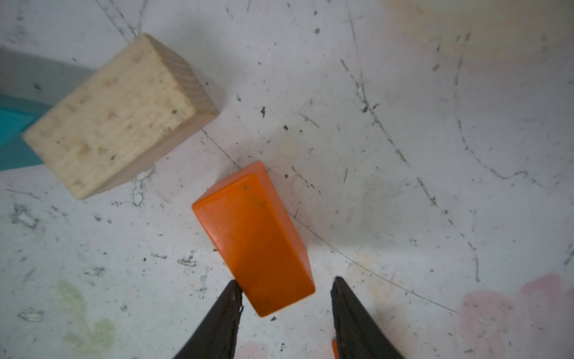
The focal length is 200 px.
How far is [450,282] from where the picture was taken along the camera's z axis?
0.13m

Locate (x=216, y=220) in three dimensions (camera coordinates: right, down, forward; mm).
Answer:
(-28, 17, 82)

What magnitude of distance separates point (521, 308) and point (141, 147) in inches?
9.38

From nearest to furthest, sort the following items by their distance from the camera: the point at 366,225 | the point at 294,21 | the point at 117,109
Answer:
the point at 117,109, the point at 294,21, the point at 366,225

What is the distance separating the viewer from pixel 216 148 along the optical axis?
105mm

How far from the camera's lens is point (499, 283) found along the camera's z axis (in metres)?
0.13

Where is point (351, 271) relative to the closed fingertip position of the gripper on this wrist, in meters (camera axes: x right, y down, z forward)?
(0.041, 0.004, 0.029)

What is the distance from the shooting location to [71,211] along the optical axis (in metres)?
0.11

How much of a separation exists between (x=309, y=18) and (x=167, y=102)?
0.236 ft

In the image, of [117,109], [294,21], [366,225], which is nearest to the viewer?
[117,109]

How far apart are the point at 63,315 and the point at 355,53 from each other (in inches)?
8.74

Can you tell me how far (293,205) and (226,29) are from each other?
0.288 feet

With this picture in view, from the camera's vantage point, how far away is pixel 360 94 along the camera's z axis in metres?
0.10

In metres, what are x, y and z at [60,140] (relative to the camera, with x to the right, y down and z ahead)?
(-0.083, -0.012, 0.074)

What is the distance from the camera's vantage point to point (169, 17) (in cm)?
9.2

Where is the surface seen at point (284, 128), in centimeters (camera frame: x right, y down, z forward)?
(0.0, -2.3, 10.4)

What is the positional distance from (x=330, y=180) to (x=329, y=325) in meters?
0.09

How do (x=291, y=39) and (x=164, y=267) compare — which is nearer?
(x=291, y=39)

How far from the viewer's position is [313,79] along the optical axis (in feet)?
0.33

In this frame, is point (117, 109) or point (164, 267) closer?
point (117, 109)

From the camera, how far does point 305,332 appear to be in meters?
0.13

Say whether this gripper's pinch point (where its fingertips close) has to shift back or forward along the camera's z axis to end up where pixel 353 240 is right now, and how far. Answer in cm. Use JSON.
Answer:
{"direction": "forward", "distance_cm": 2.4}

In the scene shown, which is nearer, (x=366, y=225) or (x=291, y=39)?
(x=291, y=39)

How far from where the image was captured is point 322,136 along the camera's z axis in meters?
0.11

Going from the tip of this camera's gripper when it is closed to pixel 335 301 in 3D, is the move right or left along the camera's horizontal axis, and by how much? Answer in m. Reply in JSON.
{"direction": "right", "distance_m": 0.022}

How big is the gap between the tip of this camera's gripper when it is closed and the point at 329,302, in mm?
50

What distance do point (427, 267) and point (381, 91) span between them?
10.4 centimetres
